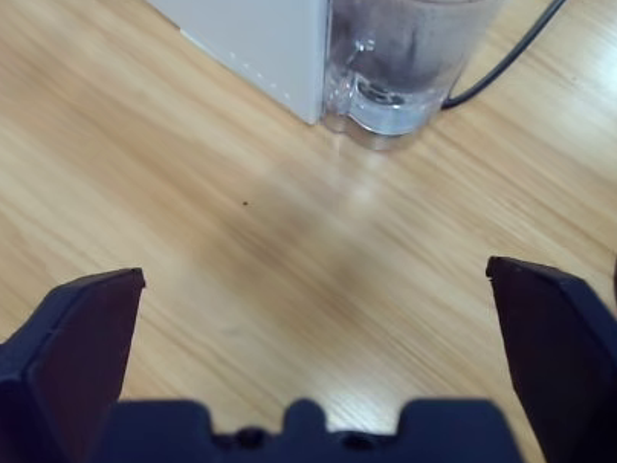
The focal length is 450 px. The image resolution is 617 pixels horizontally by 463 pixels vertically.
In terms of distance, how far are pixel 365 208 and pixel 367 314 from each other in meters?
0.075

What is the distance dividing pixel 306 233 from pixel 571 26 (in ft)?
0.835

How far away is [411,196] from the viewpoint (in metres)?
0.328

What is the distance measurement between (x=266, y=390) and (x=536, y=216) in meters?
0.223

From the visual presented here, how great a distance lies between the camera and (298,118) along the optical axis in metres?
0.343

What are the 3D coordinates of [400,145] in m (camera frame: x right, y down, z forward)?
(0.065, -0.060, 0.333)

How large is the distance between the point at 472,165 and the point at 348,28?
0.146 meters

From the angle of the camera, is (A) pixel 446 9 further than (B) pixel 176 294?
No

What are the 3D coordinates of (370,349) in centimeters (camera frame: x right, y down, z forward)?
(4.2, 7.9, 29.9)

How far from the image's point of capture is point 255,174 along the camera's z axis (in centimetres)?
33.2

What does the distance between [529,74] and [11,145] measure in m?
0.382

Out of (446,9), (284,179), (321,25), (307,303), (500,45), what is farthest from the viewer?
(500,45)

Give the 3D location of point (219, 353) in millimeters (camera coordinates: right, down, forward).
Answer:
(-60, 82, 298)

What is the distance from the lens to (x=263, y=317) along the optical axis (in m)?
0.304

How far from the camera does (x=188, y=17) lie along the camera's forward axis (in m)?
0.332

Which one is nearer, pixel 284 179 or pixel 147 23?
pixel 284 179

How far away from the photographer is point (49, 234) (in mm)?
319

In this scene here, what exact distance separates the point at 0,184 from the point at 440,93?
0.307m

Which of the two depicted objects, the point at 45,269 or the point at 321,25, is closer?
the point at 321,25

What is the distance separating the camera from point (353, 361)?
0.297 m

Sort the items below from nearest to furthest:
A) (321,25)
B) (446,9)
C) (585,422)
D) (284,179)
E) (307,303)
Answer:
(585,422)
(446,9)
(321,25)
(307,303)
(284,179)

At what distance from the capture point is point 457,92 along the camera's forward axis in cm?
34.8

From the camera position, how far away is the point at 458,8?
201mm
